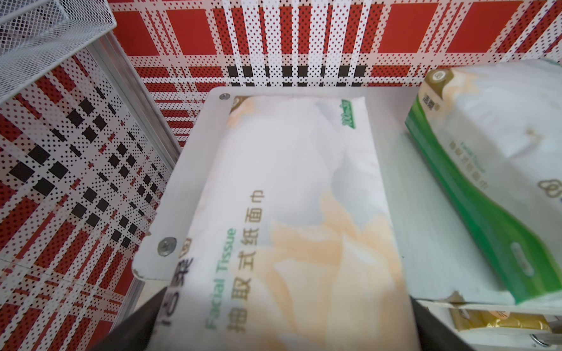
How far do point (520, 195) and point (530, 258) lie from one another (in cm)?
2.8

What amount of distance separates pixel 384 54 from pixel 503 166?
35.0 cm

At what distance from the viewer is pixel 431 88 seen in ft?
0.515

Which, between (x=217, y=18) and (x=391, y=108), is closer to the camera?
(x=391, y=108)

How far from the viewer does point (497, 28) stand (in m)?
0.343

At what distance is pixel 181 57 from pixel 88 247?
0.382 m

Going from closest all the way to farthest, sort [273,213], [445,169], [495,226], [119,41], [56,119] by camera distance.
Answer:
[273,213], [495,226], [445,169], [56,119], [119,41]

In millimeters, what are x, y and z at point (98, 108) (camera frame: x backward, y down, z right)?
(-402, -119, -347)

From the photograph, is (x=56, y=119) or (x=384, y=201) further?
(x=56, y=119)

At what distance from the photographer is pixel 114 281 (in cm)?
45.6

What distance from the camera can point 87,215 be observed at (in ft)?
1.282

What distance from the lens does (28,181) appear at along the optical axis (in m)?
0.303

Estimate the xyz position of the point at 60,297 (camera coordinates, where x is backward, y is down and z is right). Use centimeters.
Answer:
(-35.3, 19.1, -36.9)

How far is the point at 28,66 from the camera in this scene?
0.745 feet

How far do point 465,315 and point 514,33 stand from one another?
424mm

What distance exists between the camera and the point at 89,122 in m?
0.387

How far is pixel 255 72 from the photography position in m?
0.433

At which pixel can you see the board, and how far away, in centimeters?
[400, 185], 16.2 centimeters
